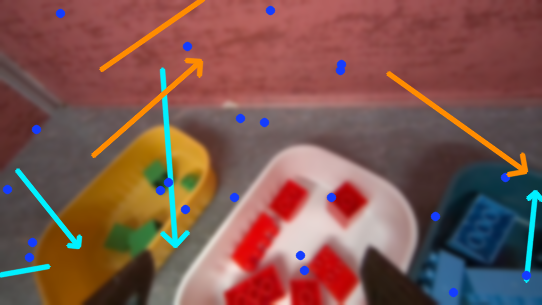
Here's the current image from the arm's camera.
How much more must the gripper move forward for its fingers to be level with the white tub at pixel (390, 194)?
112 millimeters.
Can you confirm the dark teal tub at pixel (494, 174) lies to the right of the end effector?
Yes.
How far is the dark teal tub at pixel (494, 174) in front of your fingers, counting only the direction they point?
114 millimeters in the pointing direction.
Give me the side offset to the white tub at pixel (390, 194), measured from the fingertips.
Maybe 145 millimeters right.
